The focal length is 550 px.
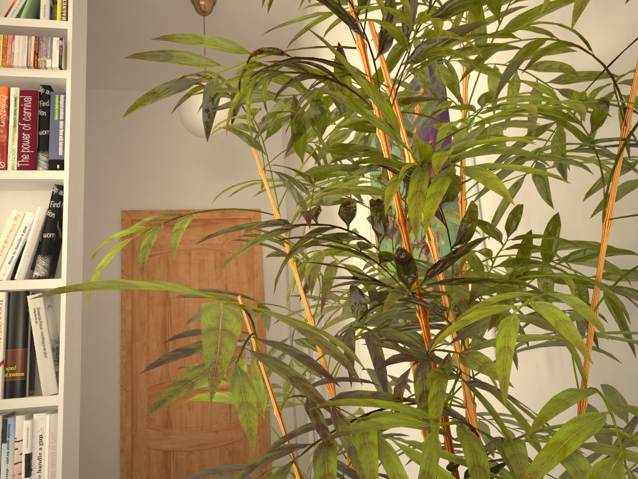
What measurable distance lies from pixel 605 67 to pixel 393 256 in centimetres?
26

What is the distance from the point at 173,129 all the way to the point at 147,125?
174 mm

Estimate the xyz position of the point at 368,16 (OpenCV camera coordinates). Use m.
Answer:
(0.18, -0.80, 2.03)

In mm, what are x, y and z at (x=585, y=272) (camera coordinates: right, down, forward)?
(447, 63, 925)

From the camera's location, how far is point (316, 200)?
85 cm

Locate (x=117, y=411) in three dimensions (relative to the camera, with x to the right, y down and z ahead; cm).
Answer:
(-126, 110, 345)

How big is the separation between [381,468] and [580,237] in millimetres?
1357

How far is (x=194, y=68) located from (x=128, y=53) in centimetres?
43

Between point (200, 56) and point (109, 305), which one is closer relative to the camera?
point (200, 56)

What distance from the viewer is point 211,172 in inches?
153

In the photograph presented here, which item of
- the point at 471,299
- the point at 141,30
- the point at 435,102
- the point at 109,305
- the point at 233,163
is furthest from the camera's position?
the point at 233,163

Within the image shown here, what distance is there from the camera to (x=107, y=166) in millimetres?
3736

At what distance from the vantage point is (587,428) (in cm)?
38

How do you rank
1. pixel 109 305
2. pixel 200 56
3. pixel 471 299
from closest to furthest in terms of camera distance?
pixel 471 299 < pixel 200 56 < pixel 109 305

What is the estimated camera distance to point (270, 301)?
149 inches

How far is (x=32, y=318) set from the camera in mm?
1714

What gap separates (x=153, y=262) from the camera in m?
3.69

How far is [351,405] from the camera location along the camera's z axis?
403 mm

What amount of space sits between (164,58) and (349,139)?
164 centimetres

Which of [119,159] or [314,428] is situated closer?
[314,428]

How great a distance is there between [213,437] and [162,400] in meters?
3.39

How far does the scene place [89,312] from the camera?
3531 millimetres

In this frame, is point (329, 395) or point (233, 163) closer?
point (329, 395)
